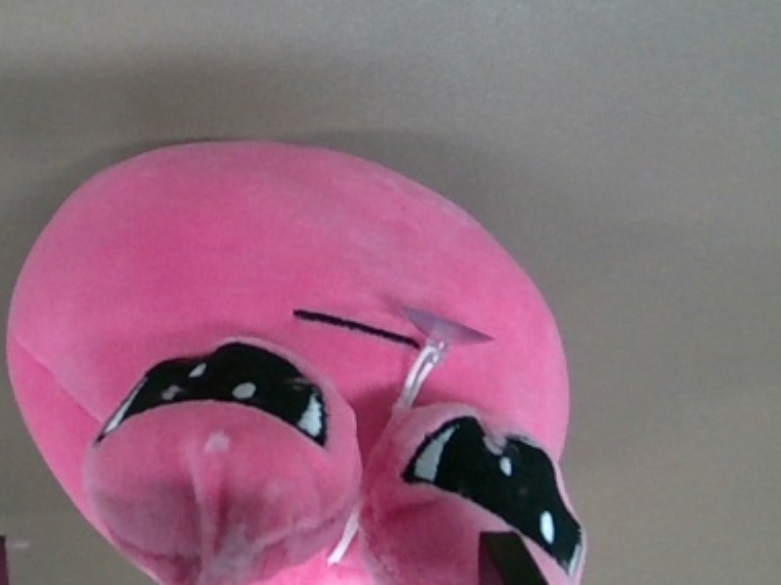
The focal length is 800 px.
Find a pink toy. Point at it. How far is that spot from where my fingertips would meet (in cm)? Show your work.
Where the fingertips would meet: at (245, 548), depth ≈ 16.4 cm
Pink toy: at (217, 347), depth ≈ 21.0 cm
Forward = object depth − fingertip depth = 21.0 − 16.4 = 4.6 cm
Right of the fingertips ≈ -1.0 cm
Down from the fingertips ≈ -3.6 cm
Straight-line distance = √(forward² + right² + down²) = √(4.6² + (-1.0)² + (-3.6)²) = 5.9 cm
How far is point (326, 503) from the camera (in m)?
0.178
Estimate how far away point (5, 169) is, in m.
0.316
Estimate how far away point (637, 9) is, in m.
0.298
